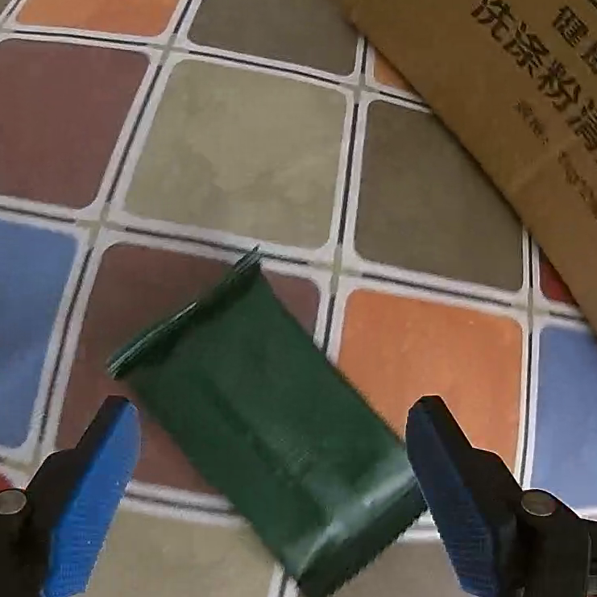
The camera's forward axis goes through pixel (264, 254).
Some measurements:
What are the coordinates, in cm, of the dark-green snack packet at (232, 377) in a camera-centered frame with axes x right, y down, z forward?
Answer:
(-1.1, 2.8, 12.7)
